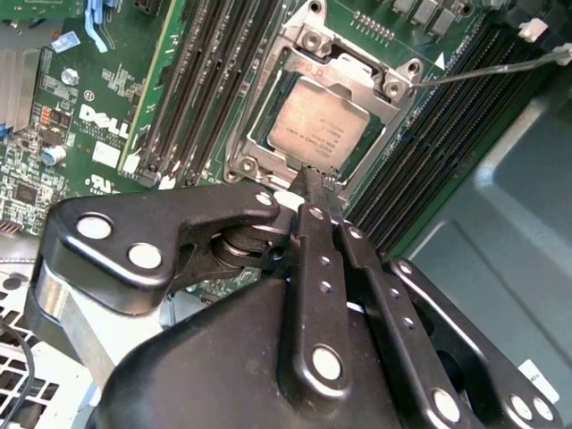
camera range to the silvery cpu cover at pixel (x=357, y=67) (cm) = 16.1
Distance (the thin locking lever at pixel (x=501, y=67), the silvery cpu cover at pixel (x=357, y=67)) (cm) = 5.9
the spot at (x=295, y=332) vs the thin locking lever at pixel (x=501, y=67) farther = thin locking lever at pixel (x=501, y=67)
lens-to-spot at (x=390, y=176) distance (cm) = 20.0
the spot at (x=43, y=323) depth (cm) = 7.6
